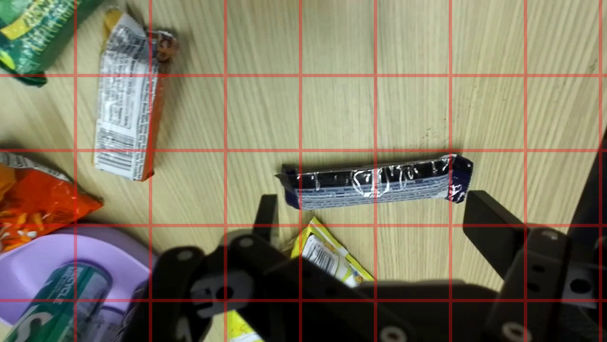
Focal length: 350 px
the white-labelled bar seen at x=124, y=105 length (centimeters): 11.4
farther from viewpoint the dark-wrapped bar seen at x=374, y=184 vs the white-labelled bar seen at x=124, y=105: dark-wrapped bar
